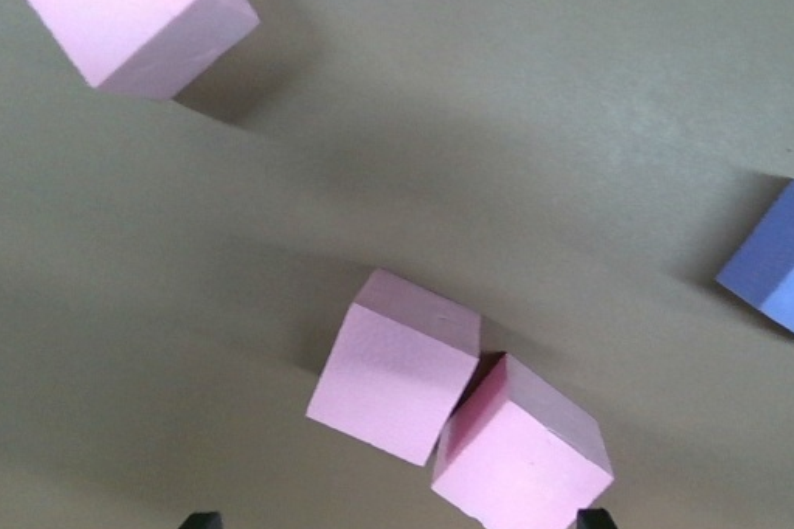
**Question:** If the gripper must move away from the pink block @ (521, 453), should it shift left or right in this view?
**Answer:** Left.

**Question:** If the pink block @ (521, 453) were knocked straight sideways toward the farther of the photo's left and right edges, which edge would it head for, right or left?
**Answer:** Left.

